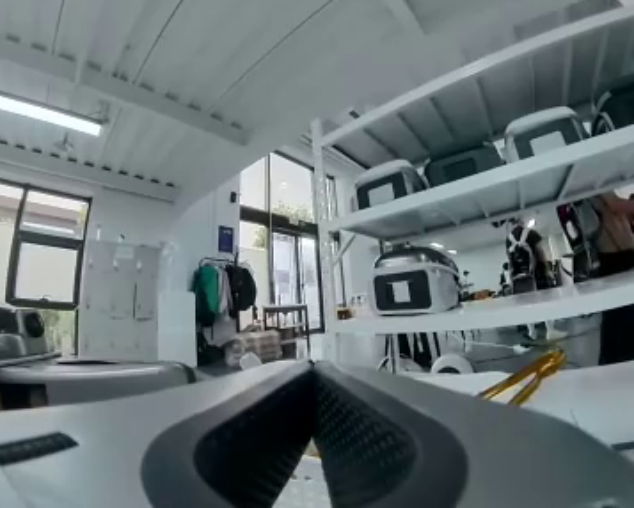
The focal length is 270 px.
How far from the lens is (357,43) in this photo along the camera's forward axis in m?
1.54

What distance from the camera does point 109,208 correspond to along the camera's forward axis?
2.92m

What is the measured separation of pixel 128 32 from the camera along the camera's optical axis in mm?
1174

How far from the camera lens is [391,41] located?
149.7cm

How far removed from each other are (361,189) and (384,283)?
417 mm

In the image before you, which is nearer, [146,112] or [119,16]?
[119,16]

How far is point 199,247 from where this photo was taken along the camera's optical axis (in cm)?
374.7

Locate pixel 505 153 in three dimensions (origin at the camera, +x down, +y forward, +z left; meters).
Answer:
(-0.353, 0.825, -0.695)

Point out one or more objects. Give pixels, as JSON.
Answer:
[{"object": "hanger", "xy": [528, 379]}]

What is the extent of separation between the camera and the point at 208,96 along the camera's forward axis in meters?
1.90

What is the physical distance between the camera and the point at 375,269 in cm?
105.4

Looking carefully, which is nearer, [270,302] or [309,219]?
[270,302]

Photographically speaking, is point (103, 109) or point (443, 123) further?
point (103, 109)

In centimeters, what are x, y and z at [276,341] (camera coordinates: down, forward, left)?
(115.6, 344.9, 52.8)

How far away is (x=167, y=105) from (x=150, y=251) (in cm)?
174.8

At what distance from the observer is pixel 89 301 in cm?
233.5

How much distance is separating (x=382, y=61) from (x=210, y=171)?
2232 mm

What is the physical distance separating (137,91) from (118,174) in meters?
1.71
